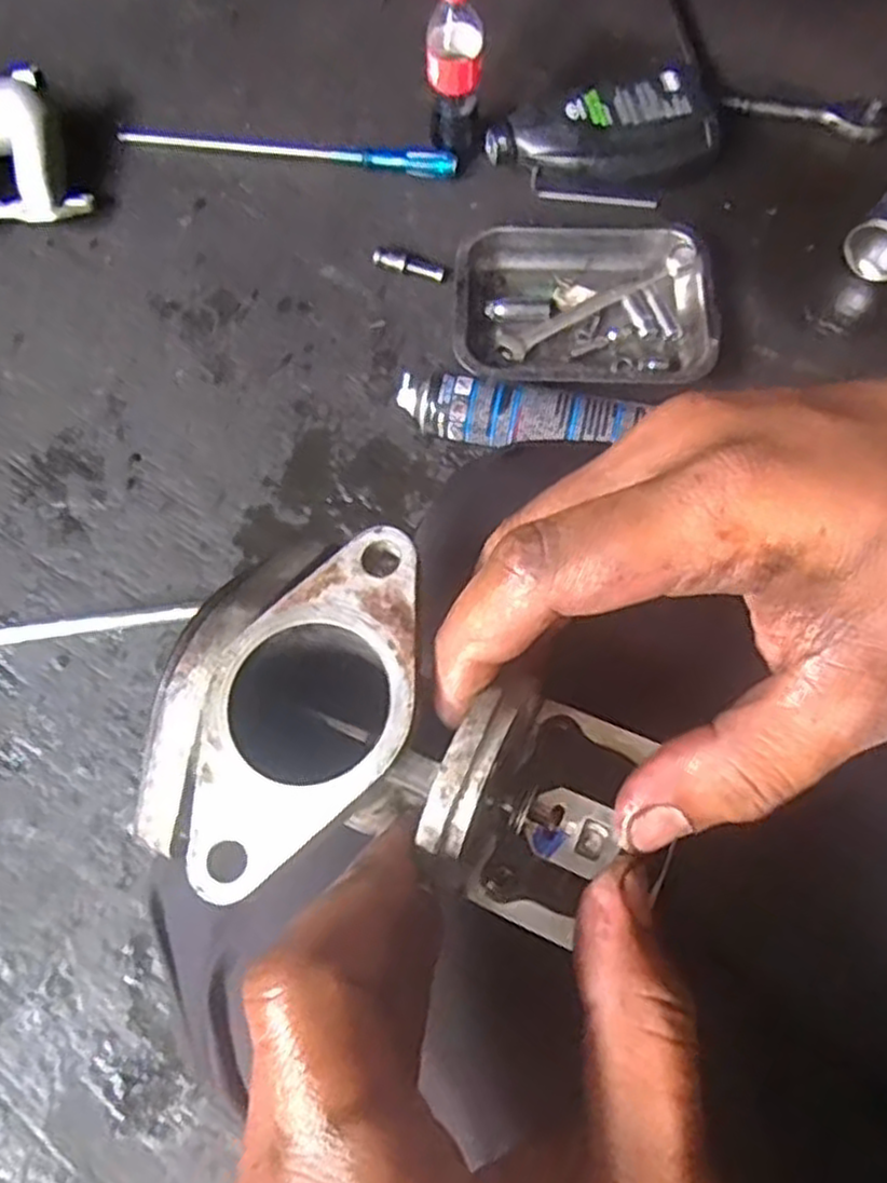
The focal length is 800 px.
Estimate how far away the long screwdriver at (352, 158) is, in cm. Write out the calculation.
Opposite edges: (123, 143), (459, 164)
Physical size parallel to the image plane ≈ 38.0 cm
Size in the image = √((459 − 123)² + (164 − 143)²) = 337 px
Depth = focal length × physical size ÷ size in the image = 800 × 38.0 ÷ 337 = 90.2 cm
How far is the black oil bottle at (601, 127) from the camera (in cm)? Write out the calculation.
Opposite edges: (489, 162), (714, 102)
Physical size parallel to the image plane ≈ 25.0 cm
Size in the image = √((714 − 489)² + (162 − 102)²) = 233 px
Depth = focal length × physical size ÷ size in the image = 800 × 25.0 ÷ 233 = 85.8 cm
